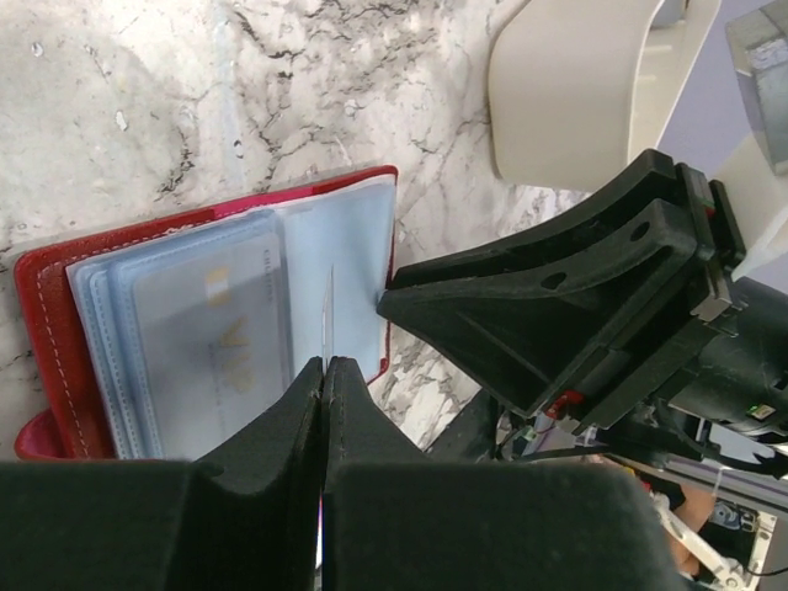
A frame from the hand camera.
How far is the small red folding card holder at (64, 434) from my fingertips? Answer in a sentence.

It's 2.8 inches.

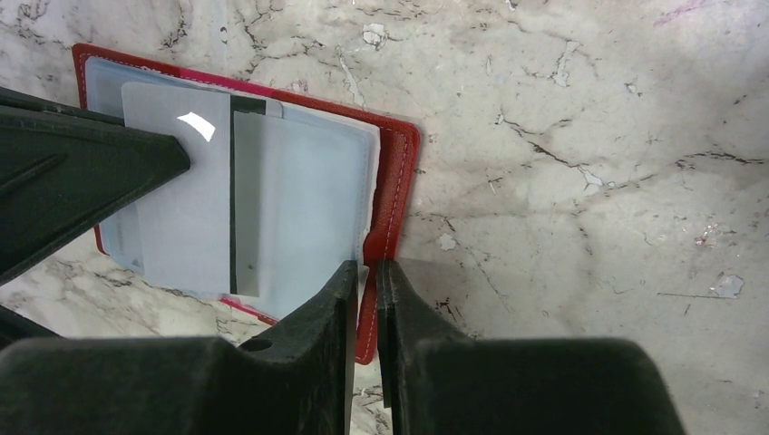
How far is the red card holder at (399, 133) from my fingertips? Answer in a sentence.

It's 2.0 inches.

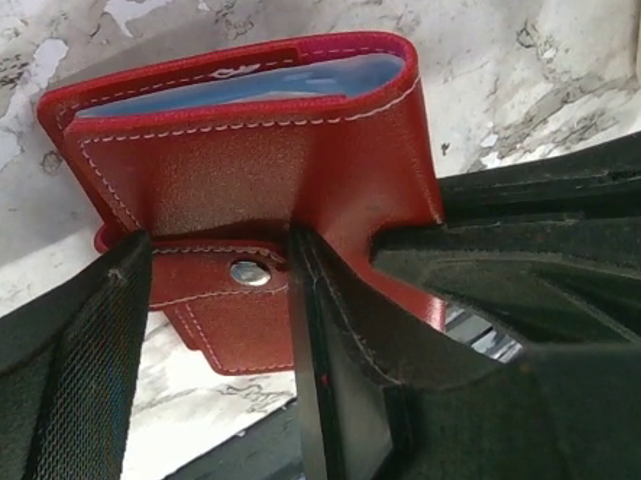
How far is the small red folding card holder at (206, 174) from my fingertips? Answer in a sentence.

It's 1.0 inches.

